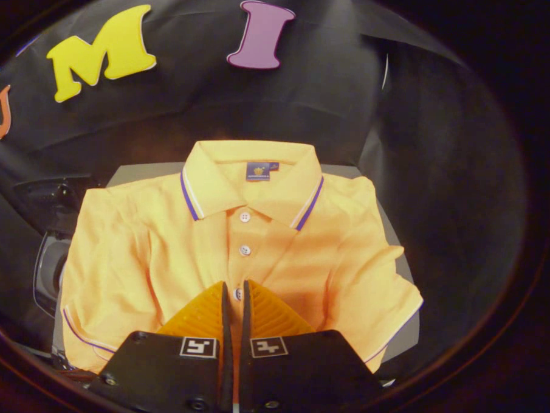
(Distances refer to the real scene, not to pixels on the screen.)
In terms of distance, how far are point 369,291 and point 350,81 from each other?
0.567 metres

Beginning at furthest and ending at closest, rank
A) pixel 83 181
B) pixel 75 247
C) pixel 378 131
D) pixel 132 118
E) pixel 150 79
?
pixel 378 131
pixel 132 118
pixel 150 79
pixel 83 181
pixel 75 247

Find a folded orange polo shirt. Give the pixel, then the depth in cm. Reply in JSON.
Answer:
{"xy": [148, 260], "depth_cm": 13.2}

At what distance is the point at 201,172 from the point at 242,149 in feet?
0.184

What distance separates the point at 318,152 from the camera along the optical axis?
609 mm

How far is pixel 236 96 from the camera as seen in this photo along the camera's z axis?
443mm

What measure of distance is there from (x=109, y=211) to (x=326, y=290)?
0.226 meters

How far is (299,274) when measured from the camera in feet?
0.466

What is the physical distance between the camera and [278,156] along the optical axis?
8.27 inches

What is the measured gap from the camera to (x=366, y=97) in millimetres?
443

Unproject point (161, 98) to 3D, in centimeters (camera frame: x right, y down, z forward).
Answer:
(-28.3, -33.8, 37.9)

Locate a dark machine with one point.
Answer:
[54, 198]

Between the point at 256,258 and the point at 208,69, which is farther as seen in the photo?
the point at 208,69

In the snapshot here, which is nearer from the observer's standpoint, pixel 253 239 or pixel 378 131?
pixel 253 239

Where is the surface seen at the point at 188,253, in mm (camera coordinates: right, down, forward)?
(-69, 44, 143)

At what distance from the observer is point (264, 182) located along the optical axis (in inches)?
7.61

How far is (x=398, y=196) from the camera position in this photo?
487 millimetres

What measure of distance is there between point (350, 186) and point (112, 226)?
0.260 metres

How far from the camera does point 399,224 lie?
1.628ft
